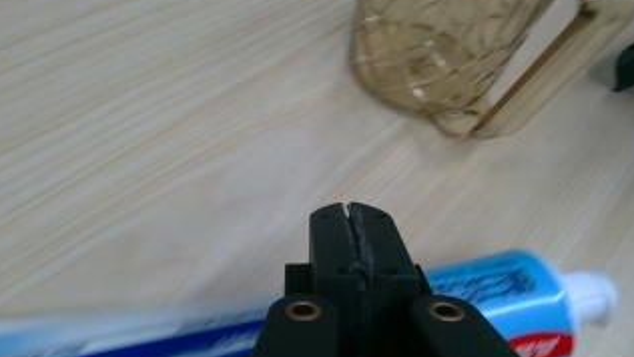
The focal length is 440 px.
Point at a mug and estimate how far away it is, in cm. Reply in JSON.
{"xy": [442, 25], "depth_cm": 16.4}
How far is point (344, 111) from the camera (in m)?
0.196
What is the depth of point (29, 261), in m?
0.145
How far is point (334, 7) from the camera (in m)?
0.234
